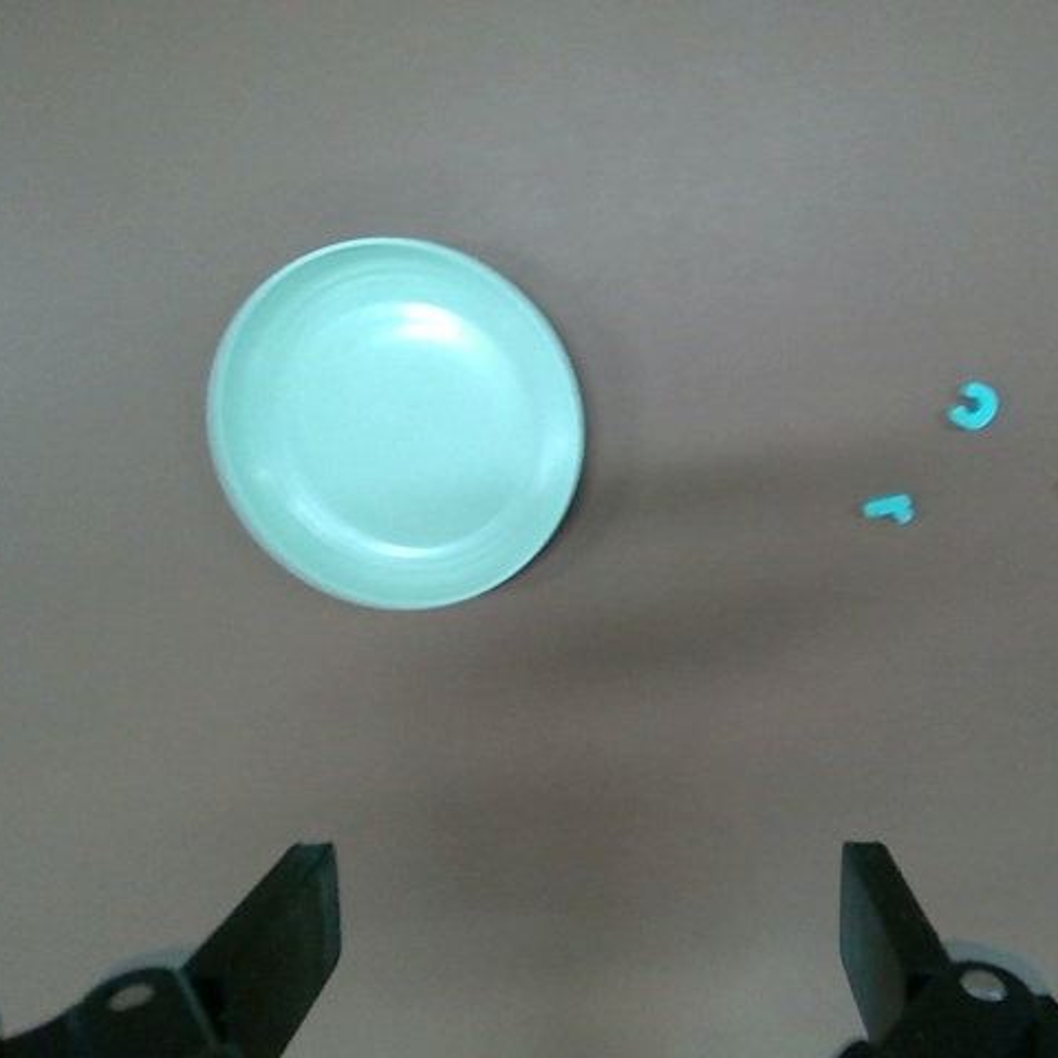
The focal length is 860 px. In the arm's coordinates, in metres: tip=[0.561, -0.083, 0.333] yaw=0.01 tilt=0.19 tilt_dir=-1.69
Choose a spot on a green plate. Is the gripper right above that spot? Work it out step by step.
Green plate: pixel (395, 422)
Where the gripper would land: (640, 487)
Error right in the image: about -0.134 m
Error up in the image: about 0.041 m
Image right, in the arm's axes = (cos(yaw), sin(yaw)) = (cos(0.01), sin(0.01)) = (1.000, 0.010)
Image up, in the arm's axes = (-sin(yaw), cos(yaw)) = (-0.010, 1.000)
Move = error right * image right + error up * image up = -0.134 * (1.000, 0.010) + 0.041 * (-0.010, 1.000) = (-0.134, 0.040) m
New position = tip + move = (0.561, -0.083) + (-0.134, 0.040) = (0.427, -0.043) m
Distance to move = sqrt((-0.134)^2 + 0.040^2) = 0.140 m
Lined up (within 0.02 m)? 0.140 >= 0.02, so no
